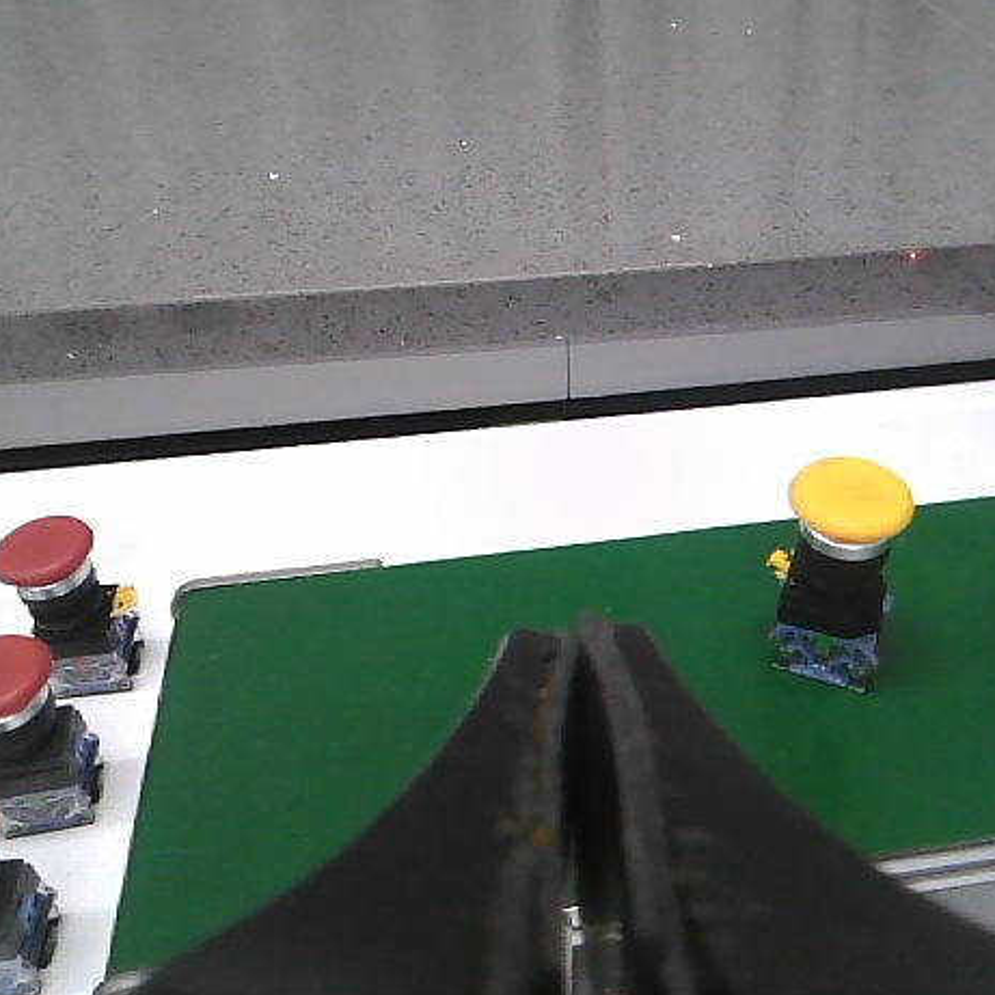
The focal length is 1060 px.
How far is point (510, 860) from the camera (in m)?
0.070
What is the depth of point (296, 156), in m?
0.680
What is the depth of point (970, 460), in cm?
57.3
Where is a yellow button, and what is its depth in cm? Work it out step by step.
Position in the image: (849, 499)
Endpoints: (791, 500), (911, 500)
Apparent size = 911 - 791 = 120 px
True size ≈ 3.8 cm
Depth = focal length * true size / apparent size = 1060 * 3.8 / 120 = 33.6 cm
